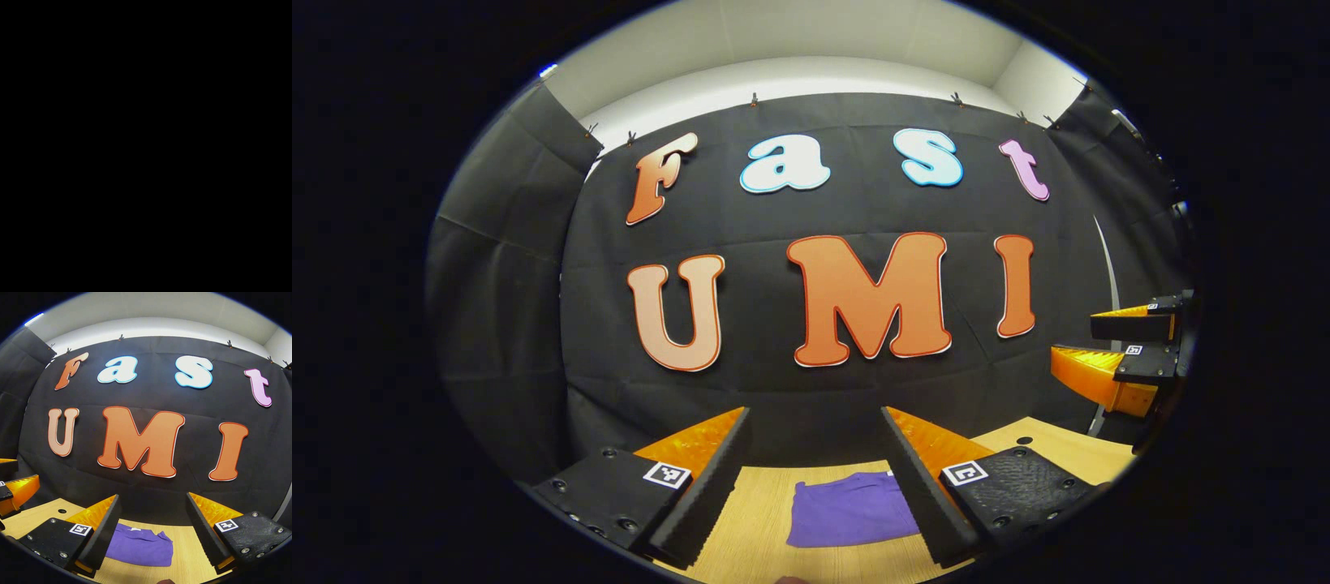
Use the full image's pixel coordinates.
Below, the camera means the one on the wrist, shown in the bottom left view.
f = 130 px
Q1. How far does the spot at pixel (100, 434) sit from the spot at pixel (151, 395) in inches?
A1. The direct distance between the spot at pixel (151, 395) and the spot at pixel (100, 434) works out to 11.5 inches.

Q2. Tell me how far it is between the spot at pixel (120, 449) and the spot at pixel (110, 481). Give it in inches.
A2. The actual distance between the spot at pixel (120, 449) and the spot at pixel (110, 481) is close to 7.6 inches.

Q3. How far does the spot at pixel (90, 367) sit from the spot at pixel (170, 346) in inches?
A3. The Euclidean distance from the spot at pixel (170, 346) to the spot at pixel (90, 367) measures 17.7 inches.

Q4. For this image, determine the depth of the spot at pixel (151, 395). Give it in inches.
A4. The spot at pixel (151, 395) appears at a camera distance of 20.6 inches.

